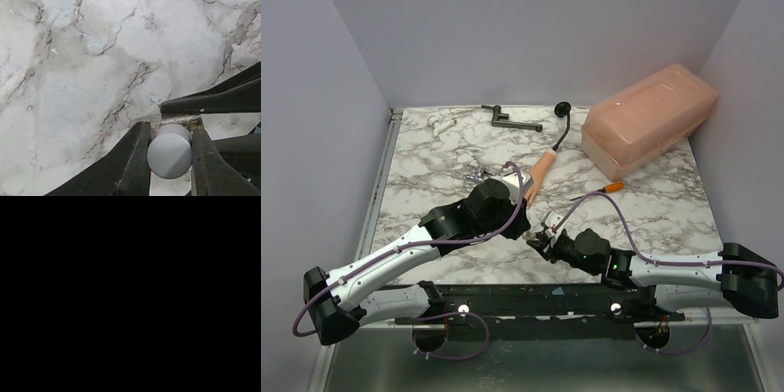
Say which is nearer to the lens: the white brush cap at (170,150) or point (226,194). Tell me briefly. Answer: I'd say point (226,194).
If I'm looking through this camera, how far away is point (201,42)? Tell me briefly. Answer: Looks like 35.0 centimetres.
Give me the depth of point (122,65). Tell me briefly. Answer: 33.9 centimetres.
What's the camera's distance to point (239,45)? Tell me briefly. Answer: It's 35.6 centimetres away.
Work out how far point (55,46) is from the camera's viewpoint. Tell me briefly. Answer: Looks like 33.0 centimetres.
